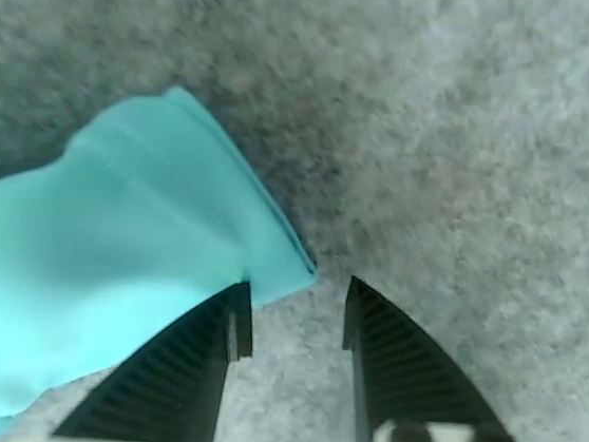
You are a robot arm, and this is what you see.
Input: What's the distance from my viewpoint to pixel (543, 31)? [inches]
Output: Roughly 4.4in.
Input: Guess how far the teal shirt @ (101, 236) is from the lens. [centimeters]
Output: It's 11.7cm away.
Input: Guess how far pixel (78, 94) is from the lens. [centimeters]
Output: 11.3cm, roughly.
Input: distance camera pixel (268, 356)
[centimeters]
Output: Estimated at 14.4cm.
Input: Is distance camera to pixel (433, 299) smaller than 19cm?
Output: Yes.
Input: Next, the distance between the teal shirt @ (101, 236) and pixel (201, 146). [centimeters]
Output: About 3.3cm, straight-line.
